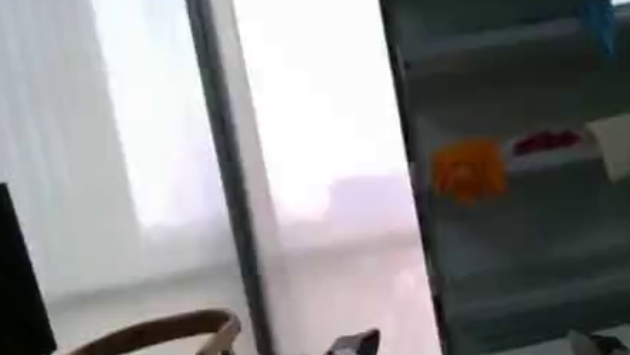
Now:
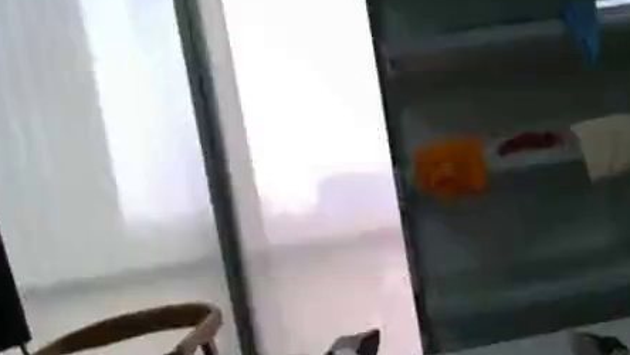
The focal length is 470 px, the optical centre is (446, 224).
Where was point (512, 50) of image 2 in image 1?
[527, 49]
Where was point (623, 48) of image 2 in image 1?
out of view
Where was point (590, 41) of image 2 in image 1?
[607, 39]
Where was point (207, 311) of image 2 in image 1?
[226, 318]
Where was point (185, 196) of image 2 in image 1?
[200, 202]
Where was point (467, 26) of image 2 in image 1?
[480, 26]
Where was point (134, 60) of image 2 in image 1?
[149, 69]
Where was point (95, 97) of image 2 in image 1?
[113, 107]
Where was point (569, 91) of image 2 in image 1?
[585, 90]
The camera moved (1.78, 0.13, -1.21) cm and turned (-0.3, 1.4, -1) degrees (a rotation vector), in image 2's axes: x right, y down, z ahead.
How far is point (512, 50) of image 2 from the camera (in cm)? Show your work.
Same point in image 1: (527, 49)
Lens distortion: small
Corrected for the turn = (527, 49) rotated by (0.3, -1.4, 1) degrees = (518, 48)
Parallax in x = 518 - 512 = 6 px, too small to triangulate
Depth by eye ~ 133.9 cm
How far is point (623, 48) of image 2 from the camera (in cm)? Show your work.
Same point in image 1: out of view, so can't triangulate
Depth by eye ~ 151.0 cm
